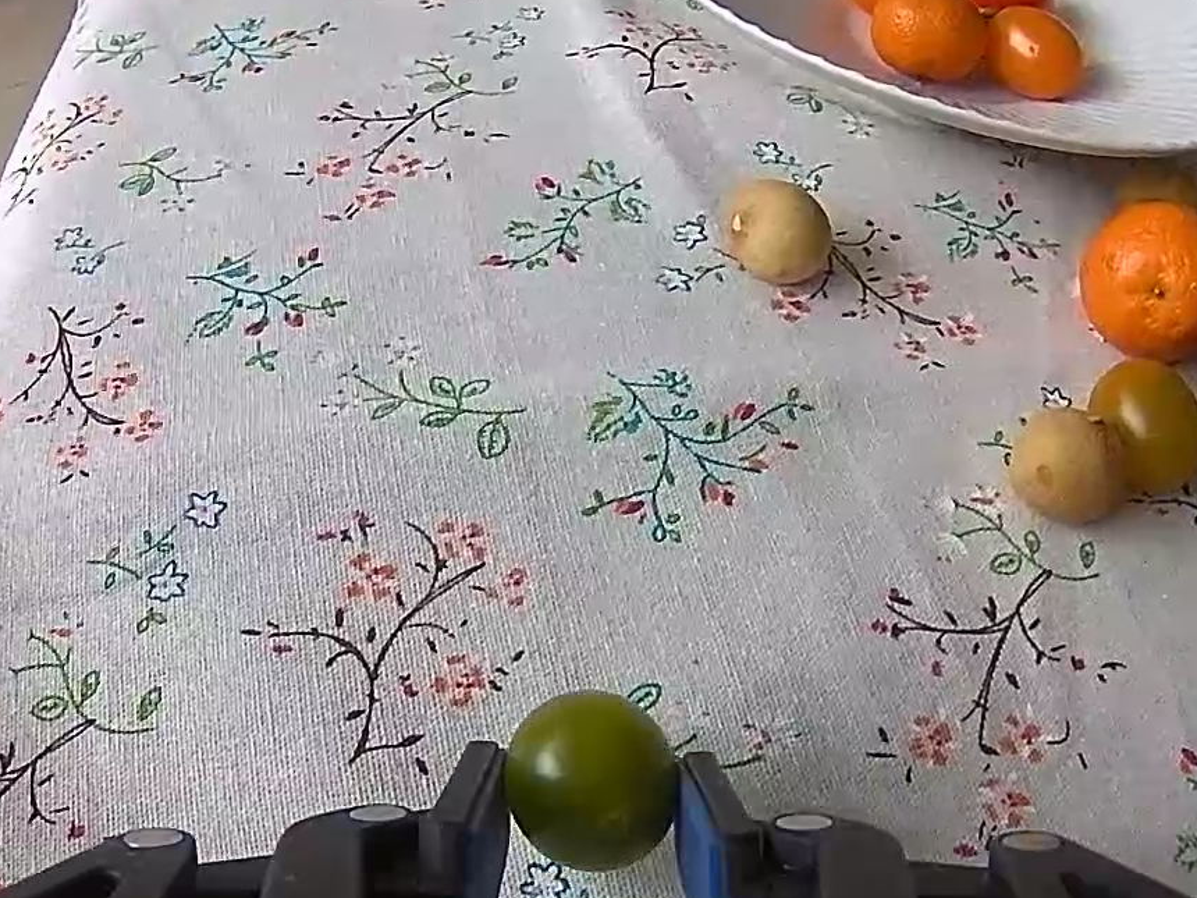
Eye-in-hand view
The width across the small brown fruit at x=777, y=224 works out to 0.026 m.
